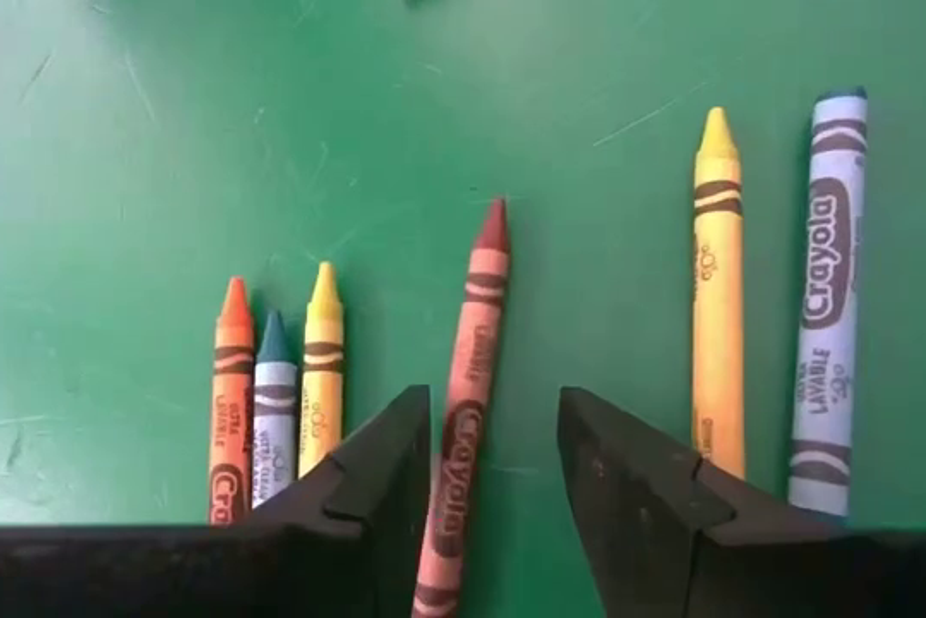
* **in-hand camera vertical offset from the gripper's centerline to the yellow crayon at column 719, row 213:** Up 1.5 inches
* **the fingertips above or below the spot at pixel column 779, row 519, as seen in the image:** Above
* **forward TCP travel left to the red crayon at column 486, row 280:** 0.5 inches
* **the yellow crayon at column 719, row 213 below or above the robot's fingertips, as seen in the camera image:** Above
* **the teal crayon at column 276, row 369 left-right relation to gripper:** Left
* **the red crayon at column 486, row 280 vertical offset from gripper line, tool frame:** Up 0.9 inches
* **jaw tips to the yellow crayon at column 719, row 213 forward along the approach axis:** 0.3 inches
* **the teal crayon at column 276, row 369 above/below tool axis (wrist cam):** Up 0.1 inches
